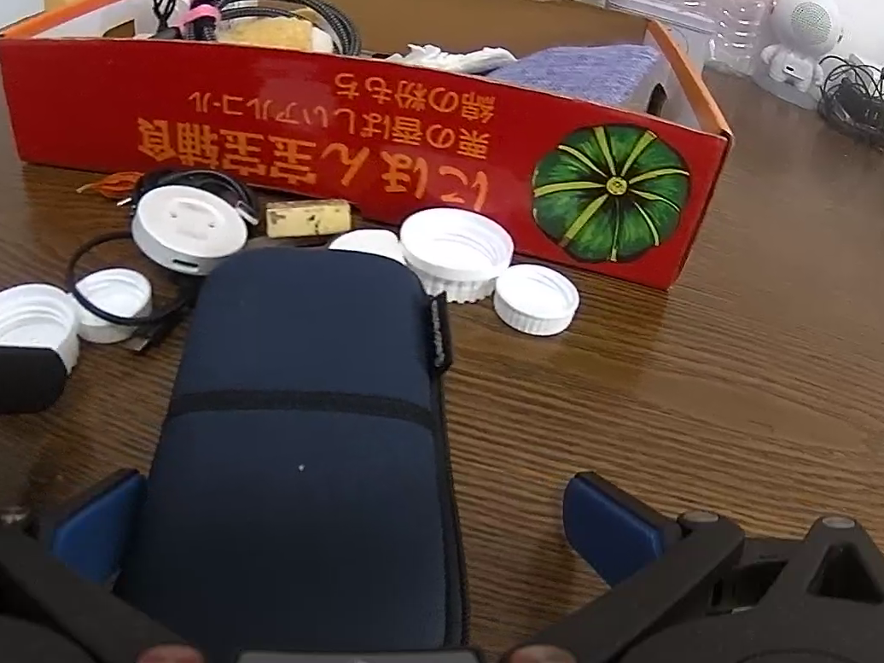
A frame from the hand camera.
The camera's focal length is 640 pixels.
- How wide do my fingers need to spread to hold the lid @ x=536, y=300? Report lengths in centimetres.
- 3.0 centimetres
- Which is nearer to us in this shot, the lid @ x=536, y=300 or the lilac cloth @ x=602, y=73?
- the lid
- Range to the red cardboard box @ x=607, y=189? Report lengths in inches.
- 8.6 inches
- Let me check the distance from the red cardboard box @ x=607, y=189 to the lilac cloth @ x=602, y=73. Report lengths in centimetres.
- 7.0 centimetres
